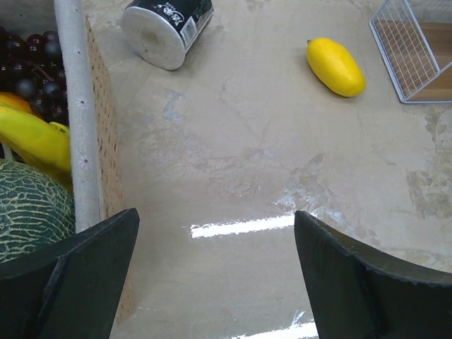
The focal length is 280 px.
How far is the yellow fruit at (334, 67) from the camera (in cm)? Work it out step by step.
True size ≈ 11.6 cm
Opposite edges: (314, 39), (355, 96)
Size in the image = √((355 − 314)² + (96 − 39)²) = 70 px
Distance from the camera = focal length × true size / size in the image = 280 × 11.6 / 70 = 46.4 cm
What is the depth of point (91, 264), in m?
0.10
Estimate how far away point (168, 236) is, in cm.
35.4
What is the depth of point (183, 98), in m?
0.43
